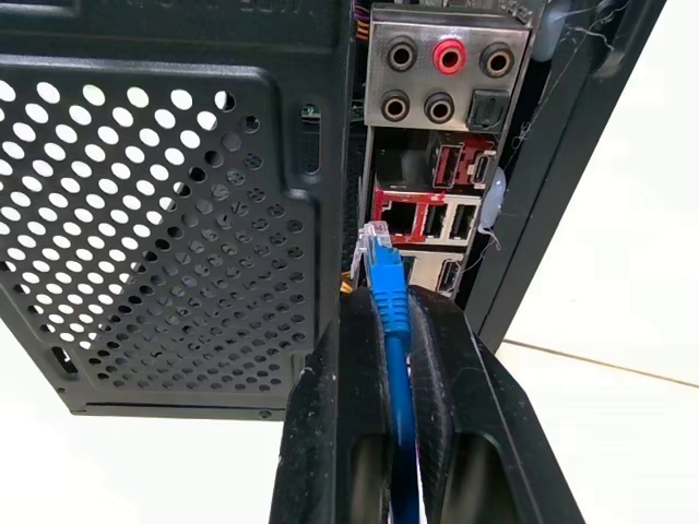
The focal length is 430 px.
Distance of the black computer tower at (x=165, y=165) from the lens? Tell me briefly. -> The distance between the lens and the black computer tower at (x=165, y=165) is 11.8 centimeters.
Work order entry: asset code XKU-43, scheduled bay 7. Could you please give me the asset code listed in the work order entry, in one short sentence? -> The asset code is XKU-43.
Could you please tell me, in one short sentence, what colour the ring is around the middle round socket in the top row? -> The ring is red.
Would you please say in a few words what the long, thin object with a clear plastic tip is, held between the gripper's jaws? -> An ethernet cable
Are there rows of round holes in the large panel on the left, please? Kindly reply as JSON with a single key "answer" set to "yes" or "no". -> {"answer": "yes"}
